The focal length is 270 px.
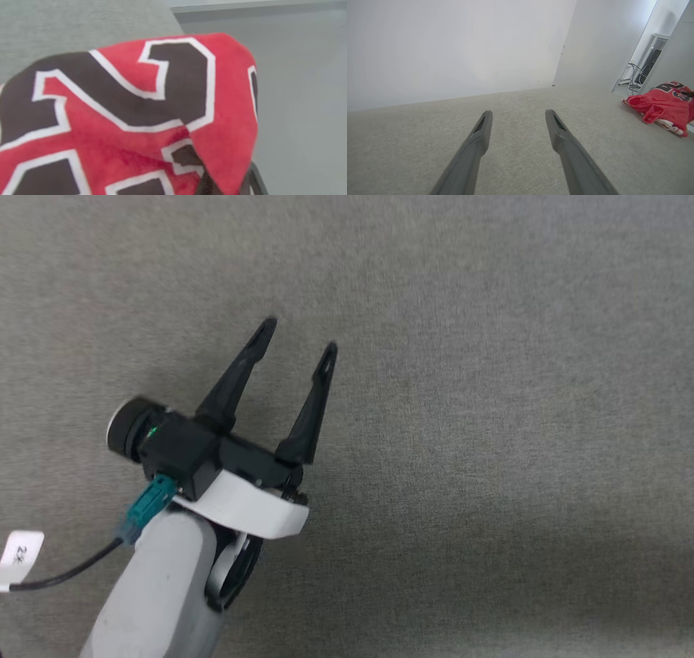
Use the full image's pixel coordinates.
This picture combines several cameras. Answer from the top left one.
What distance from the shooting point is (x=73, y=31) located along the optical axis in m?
0.26

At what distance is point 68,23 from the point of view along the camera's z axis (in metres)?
0.26

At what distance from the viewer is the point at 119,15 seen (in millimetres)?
275

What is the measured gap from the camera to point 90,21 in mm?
265

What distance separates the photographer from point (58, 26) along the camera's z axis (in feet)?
0.84

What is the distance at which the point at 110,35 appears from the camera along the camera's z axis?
0.842 ft

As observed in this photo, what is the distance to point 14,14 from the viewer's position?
26.1 centimetres
